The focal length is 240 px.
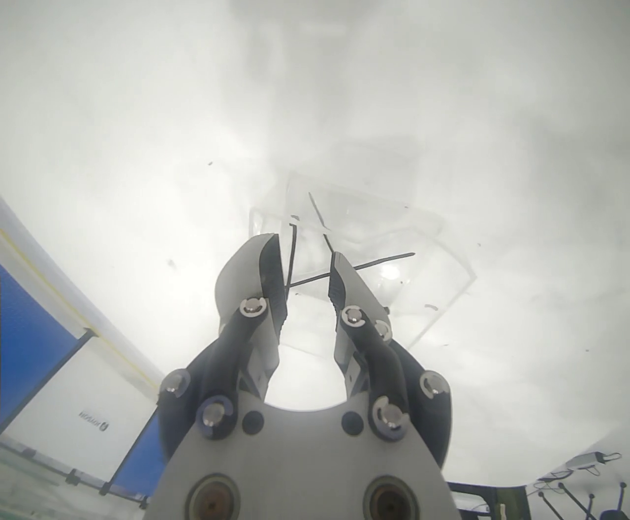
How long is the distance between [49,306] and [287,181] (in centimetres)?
321.3

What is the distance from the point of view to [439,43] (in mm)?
83

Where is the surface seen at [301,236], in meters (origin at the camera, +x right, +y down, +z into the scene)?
(-0.003, -0.015, 0.154)

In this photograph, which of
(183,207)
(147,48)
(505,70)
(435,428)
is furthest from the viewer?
(183,207)

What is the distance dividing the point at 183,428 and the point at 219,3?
0.515 feet

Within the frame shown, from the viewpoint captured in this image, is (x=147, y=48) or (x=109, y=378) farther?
(x=109, y=378)

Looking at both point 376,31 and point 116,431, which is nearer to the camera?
point 376,31

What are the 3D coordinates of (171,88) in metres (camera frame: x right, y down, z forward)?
(-0.070, -0.088, 0.117)

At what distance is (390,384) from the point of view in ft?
0.22

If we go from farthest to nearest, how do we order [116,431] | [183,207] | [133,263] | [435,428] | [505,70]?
[116,431] > [133,263] > [183,207] > [505,70] > [435,428]

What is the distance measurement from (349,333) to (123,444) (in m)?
4.04

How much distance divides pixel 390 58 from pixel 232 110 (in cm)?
7.6

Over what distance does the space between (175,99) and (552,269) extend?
227 millimetres

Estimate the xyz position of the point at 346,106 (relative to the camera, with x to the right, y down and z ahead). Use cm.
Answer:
(1.8, -6.9, 10.4)

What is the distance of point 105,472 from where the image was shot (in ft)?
7.79

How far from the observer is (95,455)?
2.32 meters

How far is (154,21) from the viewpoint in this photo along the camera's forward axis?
99 mm

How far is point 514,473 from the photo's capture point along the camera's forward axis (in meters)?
0.30

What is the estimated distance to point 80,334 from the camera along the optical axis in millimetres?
2364

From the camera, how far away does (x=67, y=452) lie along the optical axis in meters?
2.06

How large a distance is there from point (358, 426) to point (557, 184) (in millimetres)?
134

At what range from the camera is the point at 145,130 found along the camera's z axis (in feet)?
0.44
